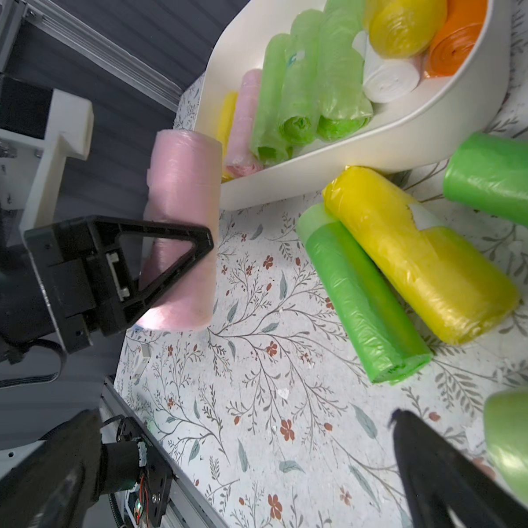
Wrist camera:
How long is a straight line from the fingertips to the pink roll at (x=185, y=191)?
approx. 152 millimeters

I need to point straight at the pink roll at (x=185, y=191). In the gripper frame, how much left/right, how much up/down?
left 46 millimeters, up 35 millimeters

